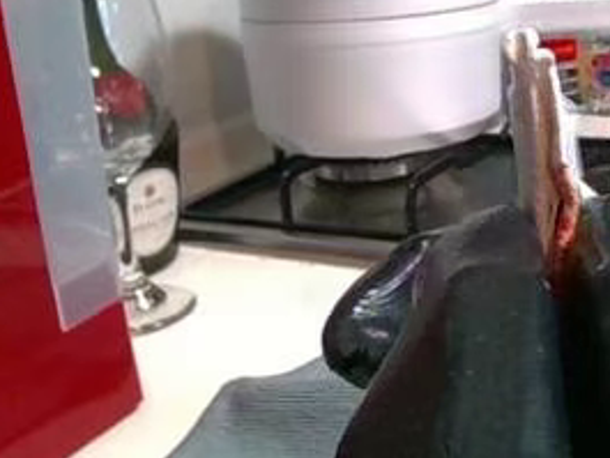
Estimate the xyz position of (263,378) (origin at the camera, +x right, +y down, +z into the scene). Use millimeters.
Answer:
(-17, 67, 441)

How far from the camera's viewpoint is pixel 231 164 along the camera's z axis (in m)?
0.850

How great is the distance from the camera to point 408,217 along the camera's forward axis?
1.940ft

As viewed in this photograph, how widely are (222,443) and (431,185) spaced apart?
0.289m

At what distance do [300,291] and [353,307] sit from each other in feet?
1.255

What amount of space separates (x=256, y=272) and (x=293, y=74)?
0.464 ft

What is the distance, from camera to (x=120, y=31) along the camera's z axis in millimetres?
577

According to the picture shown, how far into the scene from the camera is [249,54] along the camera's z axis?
67.0 centimetres

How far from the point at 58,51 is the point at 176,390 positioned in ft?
0.551

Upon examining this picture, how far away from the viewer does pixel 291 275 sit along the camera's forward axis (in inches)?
22.65

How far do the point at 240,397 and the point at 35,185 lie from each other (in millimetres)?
126

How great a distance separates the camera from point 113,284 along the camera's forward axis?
0.432 meters

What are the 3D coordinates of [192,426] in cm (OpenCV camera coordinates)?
(-4.6, 8.4, 42.6)

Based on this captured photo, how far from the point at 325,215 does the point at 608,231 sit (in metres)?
0.559

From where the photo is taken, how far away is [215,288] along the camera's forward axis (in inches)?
22.49

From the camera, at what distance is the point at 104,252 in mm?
426

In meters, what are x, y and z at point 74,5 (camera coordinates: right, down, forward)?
(-0.092, -0.091, 0.396)

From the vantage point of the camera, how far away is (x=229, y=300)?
21.79 inches
